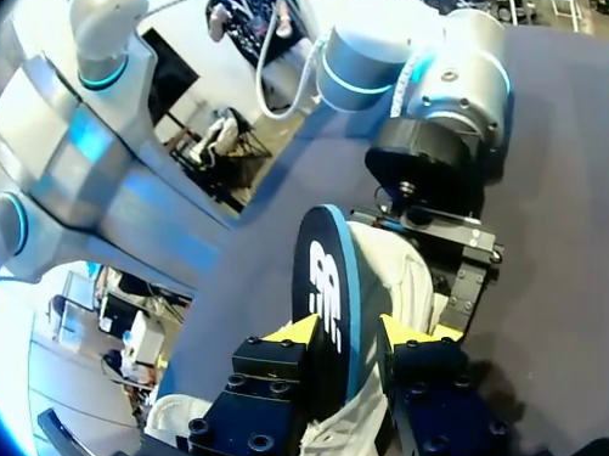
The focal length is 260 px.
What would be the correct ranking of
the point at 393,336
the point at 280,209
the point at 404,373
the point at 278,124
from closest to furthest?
the point at 404,373
the point at 393,336
the point at 280,209
the point at 278,124

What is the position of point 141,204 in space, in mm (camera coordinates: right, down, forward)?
(-426, -55, 564)

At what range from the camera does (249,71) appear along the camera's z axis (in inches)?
104.52

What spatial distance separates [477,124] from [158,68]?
271.9 cm

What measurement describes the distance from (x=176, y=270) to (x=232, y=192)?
1.65 m

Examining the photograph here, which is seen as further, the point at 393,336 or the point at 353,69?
the point at 353,69

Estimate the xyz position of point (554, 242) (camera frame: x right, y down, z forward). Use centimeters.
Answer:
(21.6, 1.5, 14.3)

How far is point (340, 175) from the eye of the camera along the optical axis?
1.152ft

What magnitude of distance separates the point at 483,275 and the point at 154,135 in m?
0.74

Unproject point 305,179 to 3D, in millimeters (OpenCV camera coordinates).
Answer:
(1, -75, 395)

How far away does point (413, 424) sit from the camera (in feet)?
0.16

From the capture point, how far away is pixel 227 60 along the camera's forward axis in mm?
2419

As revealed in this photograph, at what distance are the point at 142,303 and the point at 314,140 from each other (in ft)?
8.42

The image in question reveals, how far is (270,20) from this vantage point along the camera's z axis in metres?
1.14

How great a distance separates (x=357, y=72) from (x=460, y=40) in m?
0.12

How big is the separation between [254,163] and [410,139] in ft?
7.66

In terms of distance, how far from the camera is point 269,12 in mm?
1115

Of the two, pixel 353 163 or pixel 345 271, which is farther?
pixel 353 163

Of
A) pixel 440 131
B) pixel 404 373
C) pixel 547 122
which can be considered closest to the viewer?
pixel 404 373

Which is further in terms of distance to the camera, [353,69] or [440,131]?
[353,69]

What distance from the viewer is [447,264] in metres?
0.19

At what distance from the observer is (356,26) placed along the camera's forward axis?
0.19 m

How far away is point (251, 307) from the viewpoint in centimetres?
32.7
